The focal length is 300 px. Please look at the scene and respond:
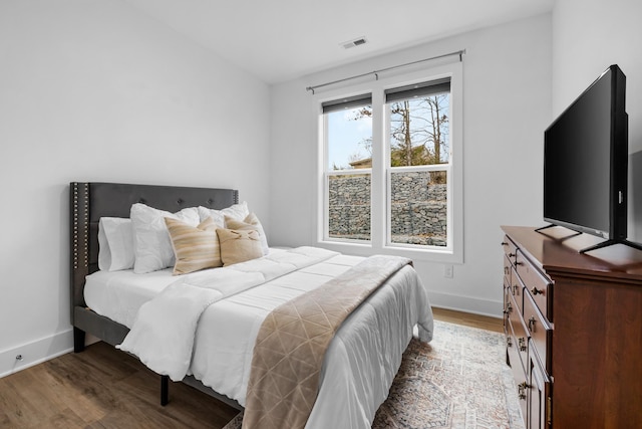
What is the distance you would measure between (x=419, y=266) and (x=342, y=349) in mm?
2295

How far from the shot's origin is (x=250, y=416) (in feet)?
3.82

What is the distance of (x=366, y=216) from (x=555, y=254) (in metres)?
2.63

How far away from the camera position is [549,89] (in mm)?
2645

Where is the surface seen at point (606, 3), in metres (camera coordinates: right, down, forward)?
(1.43, -1.06, 1.51)

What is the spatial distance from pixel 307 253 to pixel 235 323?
1.35 m

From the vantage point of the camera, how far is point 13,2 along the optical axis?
76.7 inches

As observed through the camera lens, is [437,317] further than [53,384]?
Yes

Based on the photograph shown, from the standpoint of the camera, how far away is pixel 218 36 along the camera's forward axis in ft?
9.89

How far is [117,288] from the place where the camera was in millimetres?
1953

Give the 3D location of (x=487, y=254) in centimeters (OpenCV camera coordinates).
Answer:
(160, 39, 292)

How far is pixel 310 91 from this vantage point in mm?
3842

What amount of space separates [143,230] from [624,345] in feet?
8.46

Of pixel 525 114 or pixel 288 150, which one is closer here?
pixel 525 114

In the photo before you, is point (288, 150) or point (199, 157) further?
point (288, 150)

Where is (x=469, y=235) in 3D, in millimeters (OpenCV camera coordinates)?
(1472, 208, 2986)

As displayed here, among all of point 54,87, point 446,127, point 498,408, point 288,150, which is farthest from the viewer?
point 288,150

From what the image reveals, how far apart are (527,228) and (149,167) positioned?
3032mm

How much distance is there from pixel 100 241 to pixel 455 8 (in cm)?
345

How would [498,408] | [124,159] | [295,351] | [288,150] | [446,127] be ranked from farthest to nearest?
[288,150]
[446,127]
[124,159]
[498,408]
[295,351]

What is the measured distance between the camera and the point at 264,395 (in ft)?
3.82

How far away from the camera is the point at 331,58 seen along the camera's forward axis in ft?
11.3

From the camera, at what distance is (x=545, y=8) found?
2588 millimetres
